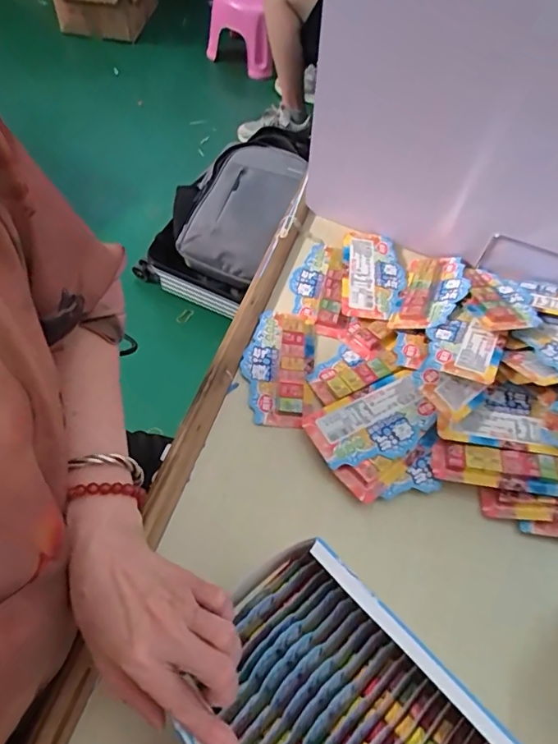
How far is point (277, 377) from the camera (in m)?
0.55
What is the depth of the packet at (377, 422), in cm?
50.9
